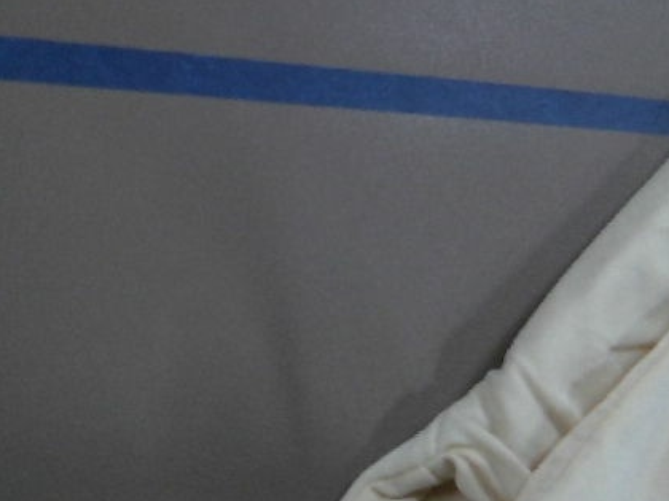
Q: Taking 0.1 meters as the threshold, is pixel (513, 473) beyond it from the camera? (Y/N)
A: Y
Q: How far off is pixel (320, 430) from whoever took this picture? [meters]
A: 0.158 meters
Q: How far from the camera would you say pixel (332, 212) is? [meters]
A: 0.168 meters
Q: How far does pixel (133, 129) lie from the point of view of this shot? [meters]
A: 0.160 meters
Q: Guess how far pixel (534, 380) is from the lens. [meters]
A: 0.161 meters
